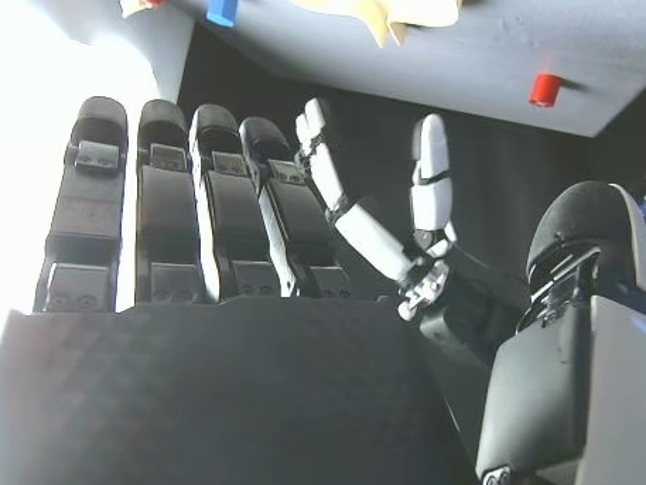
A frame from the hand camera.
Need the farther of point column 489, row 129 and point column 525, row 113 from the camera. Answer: point column 489, row 129
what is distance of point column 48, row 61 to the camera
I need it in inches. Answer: 20.4 in
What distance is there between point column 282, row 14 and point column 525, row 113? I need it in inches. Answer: 16.0 in
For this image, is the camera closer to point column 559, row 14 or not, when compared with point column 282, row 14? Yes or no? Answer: yes
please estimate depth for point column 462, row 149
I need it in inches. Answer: 34.6 in
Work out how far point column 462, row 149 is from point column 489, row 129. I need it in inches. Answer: 2.6 in
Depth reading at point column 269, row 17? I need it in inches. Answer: 23.8 in
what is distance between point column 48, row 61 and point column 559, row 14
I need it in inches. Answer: 21.1 in
